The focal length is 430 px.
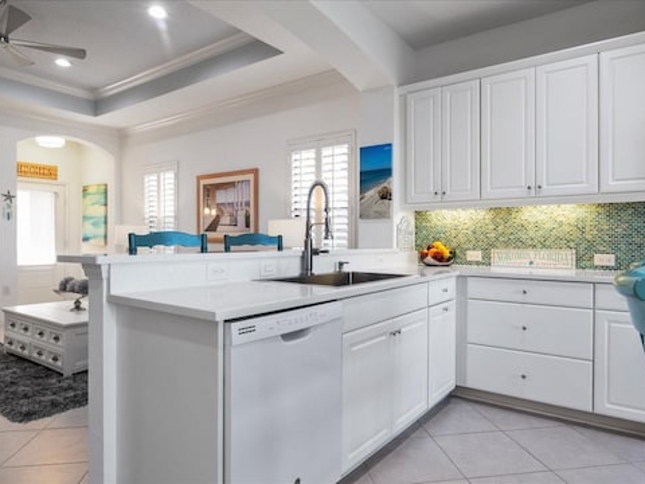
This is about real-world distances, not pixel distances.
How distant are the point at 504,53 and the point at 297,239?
238 centimetres

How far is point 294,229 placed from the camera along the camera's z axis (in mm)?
4030

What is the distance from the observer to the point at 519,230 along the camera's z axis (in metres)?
3.39

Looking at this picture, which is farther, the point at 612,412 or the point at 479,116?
the point at 479,116

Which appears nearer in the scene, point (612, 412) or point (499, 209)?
point (612, 412)

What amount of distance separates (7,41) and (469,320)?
437cm

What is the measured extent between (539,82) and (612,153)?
700mm

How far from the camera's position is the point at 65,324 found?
3.52m

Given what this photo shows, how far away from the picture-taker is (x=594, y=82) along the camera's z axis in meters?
2.78

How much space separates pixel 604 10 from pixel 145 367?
3.78m

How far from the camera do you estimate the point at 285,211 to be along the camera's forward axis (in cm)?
494

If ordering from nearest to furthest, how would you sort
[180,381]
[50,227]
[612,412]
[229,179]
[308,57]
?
[180,381]
[612,412]
[308,57]
[229,179]
[50,227]

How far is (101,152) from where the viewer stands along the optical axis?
7.04 meters

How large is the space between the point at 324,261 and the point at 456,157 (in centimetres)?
145

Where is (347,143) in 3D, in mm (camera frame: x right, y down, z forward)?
(258, -1010, 4388)

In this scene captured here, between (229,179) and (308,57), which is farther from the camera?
(229,179)

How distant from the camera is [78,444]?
2.50m

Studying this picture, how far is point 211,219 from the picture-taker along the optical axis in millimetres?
5761

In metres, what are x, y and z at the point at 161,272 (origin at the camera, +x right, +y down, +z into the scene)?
(-0.68, 0.13, 1.86)

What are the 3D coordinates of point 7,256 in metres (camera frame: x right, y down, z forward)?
(-4.18, 0.19, 5.89)

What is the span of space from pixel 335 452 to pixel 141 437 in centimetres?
77

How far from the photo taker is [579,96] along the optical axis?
9.29 feet

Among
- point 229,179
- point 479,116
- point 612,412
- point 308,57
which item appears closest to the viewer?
point 612,412
